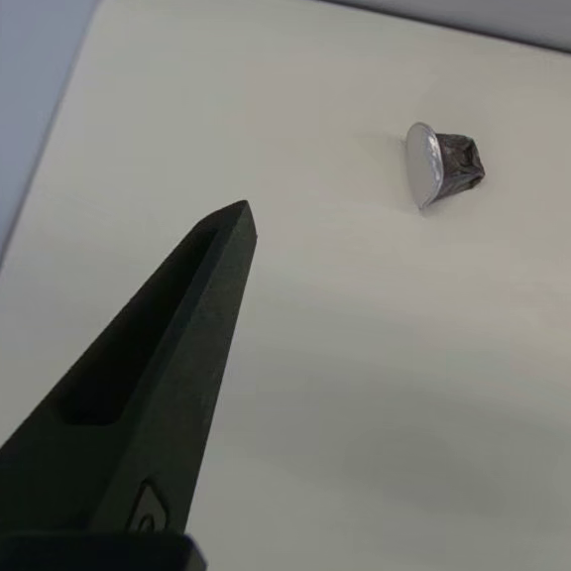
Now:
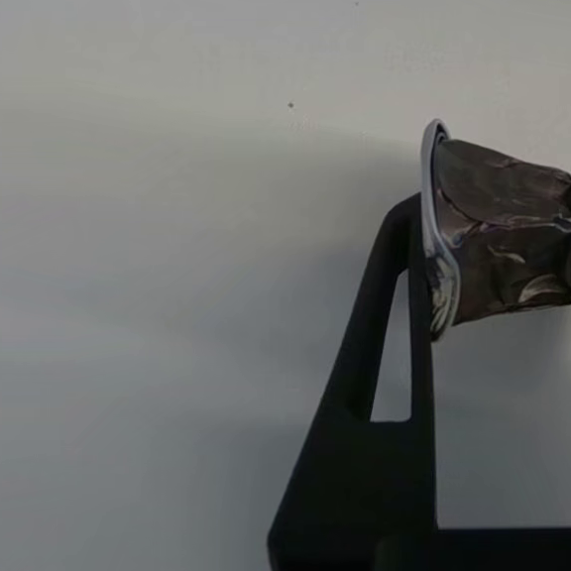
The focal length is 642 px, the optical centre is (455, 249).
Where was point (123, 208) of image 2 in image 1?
[315, 169]
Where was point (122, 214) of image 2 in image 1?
[314, 171]
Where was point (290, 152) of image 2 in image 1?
[385, 149]
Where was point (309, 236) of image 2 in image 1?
[390, 183]
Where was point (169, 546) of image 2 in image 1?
[323, 307]
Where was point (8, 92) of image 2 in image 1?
[272, 122]
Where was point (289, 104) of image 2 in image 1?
[386, 131]
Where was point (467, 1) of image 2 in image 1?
[461, 92]
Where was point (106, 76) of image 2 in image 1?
[312, 117]
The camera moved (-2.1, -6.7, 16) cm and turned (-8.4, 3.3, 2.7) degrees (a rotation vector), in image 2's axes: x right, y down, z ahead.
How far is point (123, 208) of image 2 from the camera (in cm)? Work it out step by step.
Match in image 1: (315, 169)
Lens distortion: small
Corrected for the turn = (315, 169) rotated by (8.4, -3.3, -2.7) degrees = (265, 77)
Disparity in x = 265 - 123 = 142 px
Pixels from centre = 265 - 455 = -190 px
Depth = (focal length · move right - pixels from centre · move ahead) / disparity = (642 · (-2.1) - (-190) · 16) / 142 = (-1348.2 - (-3040)) / 142 = 1691.8 / 142 = 11.9 cm
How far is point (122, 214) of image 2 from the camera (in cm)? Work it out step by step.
Match in image 1: (314, 171)
Lens distortion: small
Corrected for the turn = (314, 171) rotated by (8.4, -3.3, -2.7) degrees = (264, 79)
Disparity in x = 264 - 122 = 142 px
Pixels from centre = 264 - 455 = -191 px
Depth = (focal length · move right - pixels from centre · move ahead) / disparity = (642 · (-2.1) - (-191) · 16) / 142 = (-1348.2 - (-3056)) / 142 = 1707.8 / 142 = 12.0 cm
